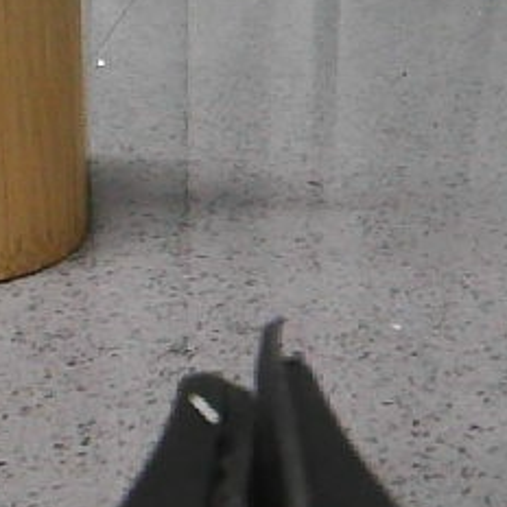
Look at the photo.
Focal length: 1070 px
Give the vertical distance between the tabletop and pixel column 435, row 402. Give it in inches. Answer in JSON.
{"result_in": 0.0}
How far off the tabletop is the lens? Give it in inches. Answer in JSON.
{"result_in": 6.7}
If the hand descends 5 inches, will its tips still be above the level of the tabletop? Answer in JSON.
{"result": false}
